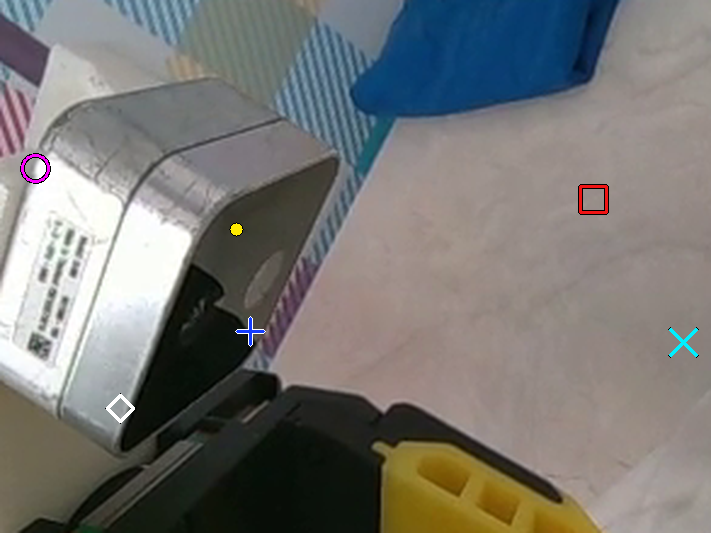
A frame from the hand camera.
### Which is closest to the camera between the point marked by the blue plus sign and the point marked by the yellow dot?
The point marked by the yellow dot

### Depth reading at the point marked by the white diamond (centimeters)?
13.1 cm

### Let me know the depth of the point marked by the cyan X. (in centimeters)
40.3 cm

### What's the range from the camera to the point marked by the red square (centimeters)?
50.6 cm

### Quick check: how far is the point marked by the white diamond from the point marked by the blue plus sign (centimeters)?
3.2 cm

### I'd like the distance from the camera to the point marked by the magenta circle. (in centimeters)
12.7 cm

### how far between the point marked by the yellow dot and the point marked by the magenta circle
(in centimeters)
2.6 cm

